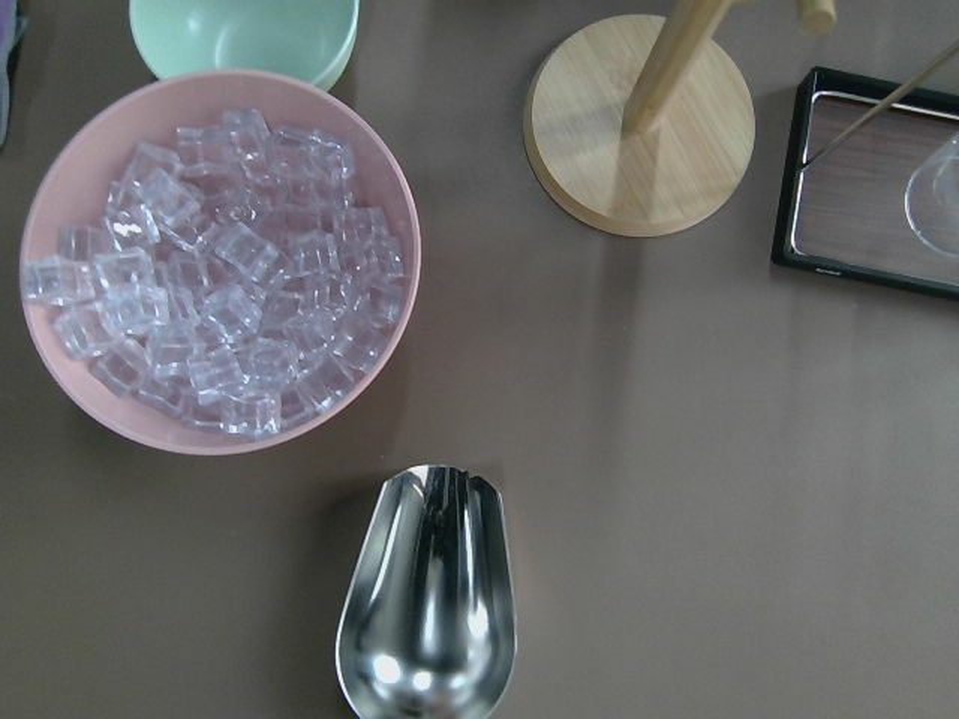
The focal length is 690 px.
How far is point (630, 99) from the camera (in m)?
0.43
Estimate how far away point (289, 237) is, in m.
0.40
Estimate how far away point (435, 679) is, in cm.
38.9
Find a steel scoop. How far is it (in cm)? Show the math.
Pixel: (427, 622)
Edges: (348, 592), (511, 592)
Apparent size = 511 - 348 = 163 px
Real size: about 9.3 cm
Depth = focal length * real size / apparent size = 690 * 9.3 / 163 = 39.4 cm
